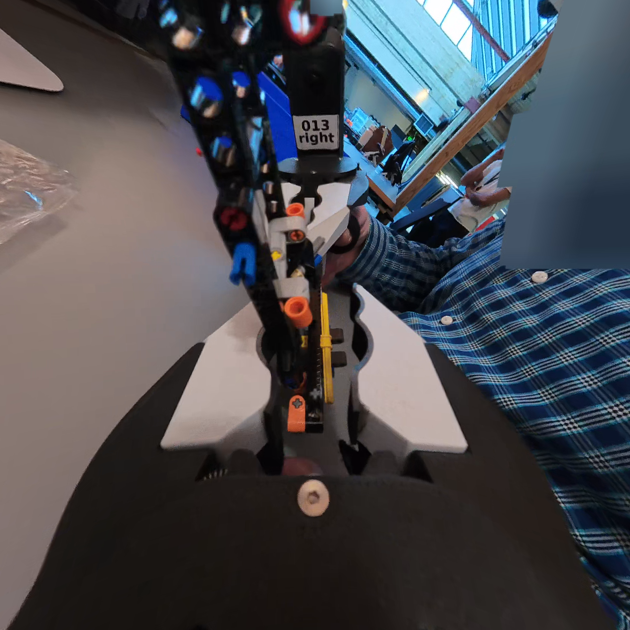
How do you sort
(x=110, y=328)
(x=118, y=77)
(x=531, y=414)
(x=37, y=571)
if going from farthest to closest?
(x=118, y=77) → (x=531, y=414) → (x=110, y=328) → (x=37, y=571)

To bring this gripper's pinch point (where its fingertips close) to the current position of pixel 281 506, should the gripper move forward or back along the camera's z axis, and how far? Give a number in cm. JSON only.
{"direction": "back", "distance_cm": 10.4}

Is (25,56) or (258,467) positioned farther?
(25,56)

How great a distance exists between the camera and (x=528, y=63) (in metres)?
2.795

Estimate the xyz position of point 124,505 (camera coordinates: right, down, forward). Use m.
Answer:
(-0.037, 0.037, 0.052)

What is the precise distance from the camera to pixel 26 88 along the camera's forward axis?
0.221 meters

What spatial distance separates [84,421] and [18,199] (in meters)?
0.143

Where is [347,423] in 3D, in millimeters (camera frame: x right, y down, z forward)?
(27, 89, 217)

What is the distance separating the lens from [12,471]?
0.096m

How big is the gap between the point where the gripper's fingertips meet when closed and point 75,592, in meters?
0.131

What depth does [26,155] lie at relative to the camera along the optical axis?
0.582 feet

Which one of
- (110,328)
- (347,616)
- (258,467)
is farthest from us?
(110,328)

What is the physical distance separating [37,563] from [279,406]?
118 millimetres

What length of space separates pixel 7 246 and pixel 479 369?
319mm

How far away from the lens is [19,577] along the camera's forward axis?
0.084 metres

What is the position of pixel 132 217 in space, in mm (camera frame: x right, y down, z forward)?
(-144, -77, 209)

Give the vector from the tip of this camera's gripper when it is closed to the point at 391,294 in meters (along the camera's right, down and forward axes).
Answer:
(0.108, -0.013, 0.222)

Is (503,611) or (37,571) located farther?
(37,571)

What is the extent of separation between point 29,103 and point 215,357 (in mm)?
297

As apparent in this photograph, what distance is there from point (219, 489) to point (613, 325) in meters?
0.250

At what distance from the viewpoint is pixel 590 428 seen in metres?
0.158

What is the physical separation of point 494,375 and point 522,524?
198mm

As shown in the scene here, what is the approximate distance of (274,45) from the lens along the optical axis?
0.062m

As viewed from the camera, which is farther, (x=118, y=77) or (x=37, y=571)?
(x=118, y=77)

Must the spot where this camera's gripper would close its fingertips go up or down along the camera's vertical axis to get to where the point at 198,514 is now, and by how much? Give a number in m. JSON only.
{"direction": "down", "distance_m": 0.051}

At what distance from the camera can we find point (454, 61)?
15.608 feet

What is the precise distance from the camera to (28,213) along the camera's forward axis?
0.504ft
